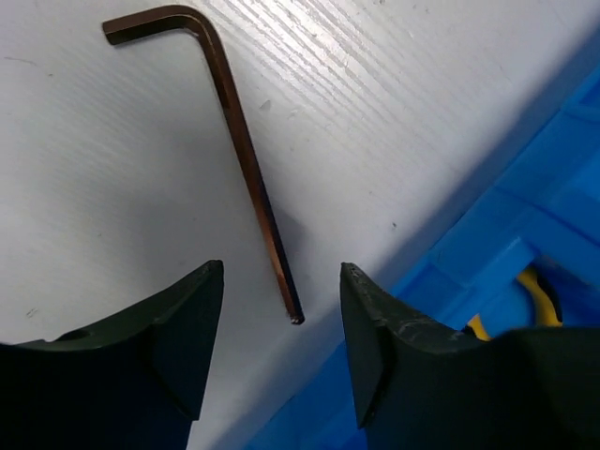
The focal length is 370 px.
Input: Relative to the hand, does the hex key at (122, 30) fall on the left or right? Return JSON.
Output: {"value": "left"}
